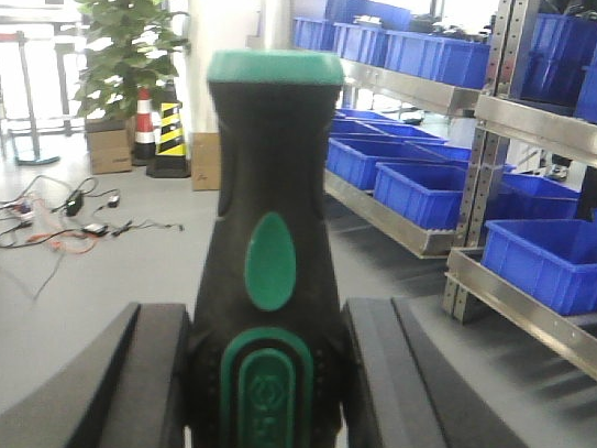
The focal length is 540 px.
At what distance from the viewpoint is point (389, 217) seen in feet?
7.119

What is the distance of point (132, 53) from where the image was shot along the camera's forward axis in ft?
11.508

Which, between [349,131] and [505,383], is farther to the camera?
[349,131]

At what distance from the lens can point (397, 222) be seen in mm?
2129

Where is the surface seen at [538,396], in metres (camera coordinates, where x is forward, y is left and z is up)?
(1.783, -0.746, -0.538)

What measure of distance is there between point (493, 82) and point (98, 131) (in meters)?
2.380

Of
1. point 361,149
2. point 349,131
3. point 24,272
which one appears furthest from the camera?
point 349,131

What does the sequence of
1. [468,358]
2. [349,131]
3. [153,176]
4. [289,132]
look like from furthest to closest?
[153,176], [349,131], [468,358], [289,132]

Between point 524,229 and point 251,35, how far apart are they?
2107 millimetres

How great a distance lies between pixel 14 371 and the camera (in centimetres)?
169.9

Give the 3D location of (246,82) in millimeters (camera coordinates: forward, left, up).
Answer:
(93, 9, 25)

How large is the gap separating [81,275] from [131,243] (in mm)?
332

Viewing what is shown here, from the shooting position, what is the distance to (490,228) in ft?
5.800

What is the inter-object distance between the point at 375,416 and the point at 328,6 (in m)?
3.461

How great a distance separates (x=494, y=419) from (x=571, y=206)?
2.403 meters

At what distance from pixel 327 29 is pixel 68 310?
161.0cm

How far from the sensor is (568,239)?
193.4cm

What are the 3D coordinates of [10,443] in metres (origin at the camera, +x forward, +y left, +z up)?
(0.069, 0.037, -0.028)

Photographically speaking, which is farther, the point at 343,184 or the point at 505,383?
the point at 343,184

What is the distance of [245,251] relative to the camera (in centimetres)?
10.0

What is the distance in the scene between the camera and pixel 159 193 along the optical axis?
3.131m

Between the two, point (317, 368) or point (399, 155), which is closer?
point (317, 368)

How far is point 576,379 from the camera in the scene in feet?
6.145
